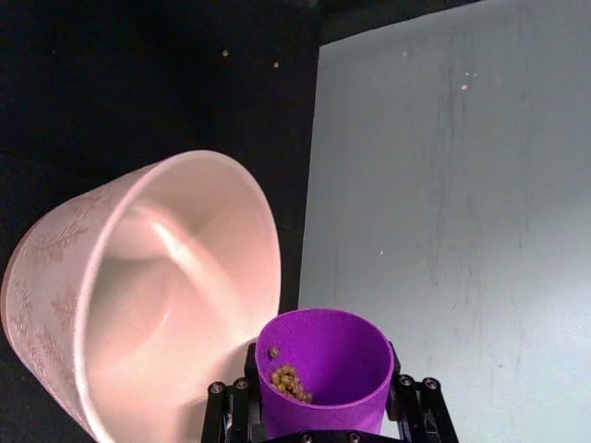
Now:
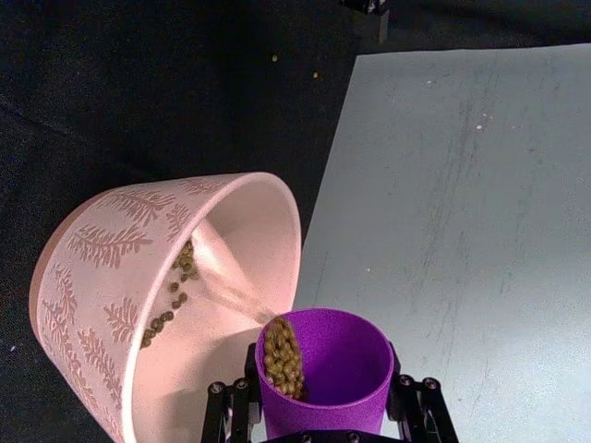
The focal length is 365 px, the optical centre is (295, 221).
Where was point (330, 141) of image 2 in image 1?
[309, 129]
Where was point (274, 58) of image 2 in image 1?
[225, 53]
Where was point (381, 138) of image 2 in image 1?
[369, 120]
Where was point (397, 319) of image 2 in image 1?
[420, 296]
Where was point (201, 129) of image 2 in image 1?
[159, 132]
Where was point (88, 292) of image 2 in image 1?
[39, 292]
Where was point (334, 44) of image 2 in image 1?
[291, 32]
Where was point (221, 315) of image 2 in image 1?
[211, 309]
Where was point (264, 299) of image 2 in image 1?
[250, 286]
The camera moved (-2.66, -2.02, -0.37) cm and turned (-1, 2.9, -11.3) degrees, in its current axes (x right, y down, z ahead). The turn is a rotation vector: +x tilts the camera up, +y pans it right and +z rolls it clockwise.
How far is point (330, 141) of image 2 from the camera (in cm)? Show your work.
Same point in image 1: (309, 129)
Lens distortion: small
With the camera's turn undone = (309, 129) rotated by (1, -2.9, 11.3) degrees = (309, 125)
Parallax in x = 309 - 330 = -21 px
Pixels from centre = 309 - 295 = 14 px
Depth = (focal length × move right - pixels from centre × move ahead) / parallax = (365 × (-2.66) - 14 × (-0.37)) / (-21) = (-970.9 - (-5.18)) / (-21) = -965.72 / (-21) = 46.0 cm
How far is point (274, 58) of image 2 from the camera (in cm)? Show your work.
Same point in image 1: (225, 53)
Lens distortion: small
With the camera's turn undone = (225, 53) rotated by (1, -2.9, 11.3) degrees = (241, 31)
Parallax in x = 241 - 274 = -33 px
Pixels from centre = 241 - 295 = -54 px
Depth = (focal length × move right - pixels from centre × move ahead) / parallax = (365 × (-2.66) - (-54) × (-0.37)) / (-33) = (-970.9 - 19.98) / (-33) = -990.88 / (-33) = 30.0 cm
